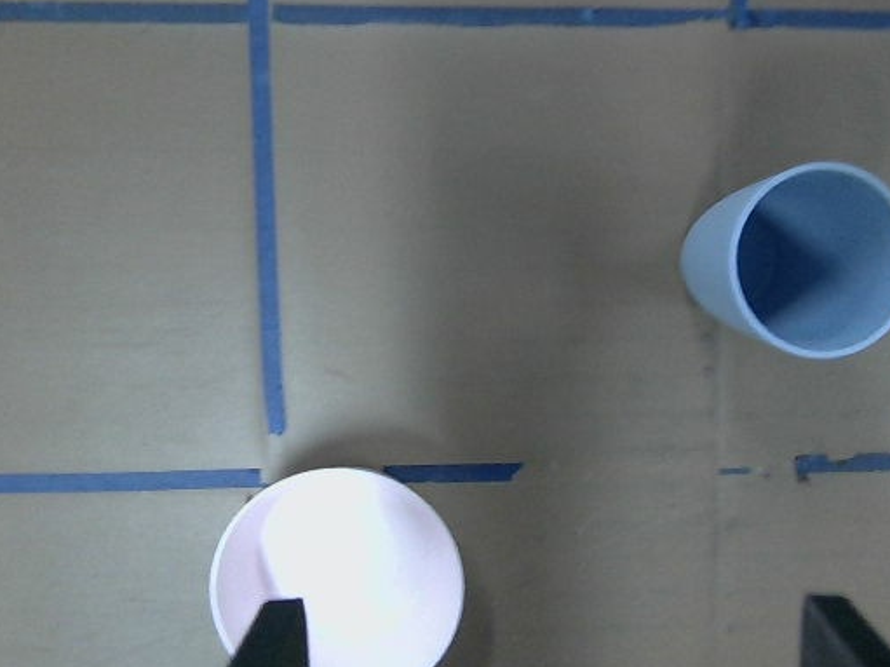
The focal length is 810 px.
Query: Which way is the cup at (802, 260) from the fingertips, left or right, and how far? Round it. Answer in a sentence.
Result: The lateral offset of the cup at (802, 260) from the gripper fingertips is 14 centimeters to the right.
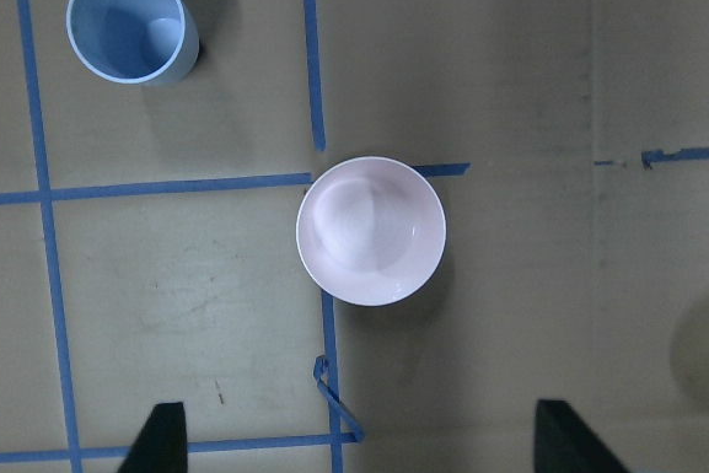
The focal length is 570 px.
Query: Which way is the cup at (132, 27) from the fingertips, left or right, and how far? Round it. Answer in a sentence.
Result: The lateral offset of the cup at (132, 27) from the gripper fingertips is 16 centimeters to the left.
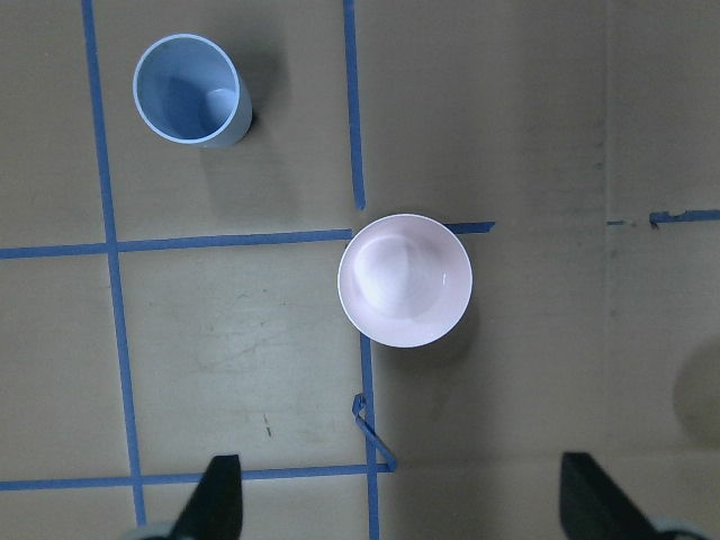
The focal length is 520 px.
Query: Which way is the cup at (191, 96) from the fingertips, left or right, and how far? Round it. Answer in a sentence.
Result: The lateral offset of the cup at (191, 96) from the gripper fingertips is 17 centimeters to the left.
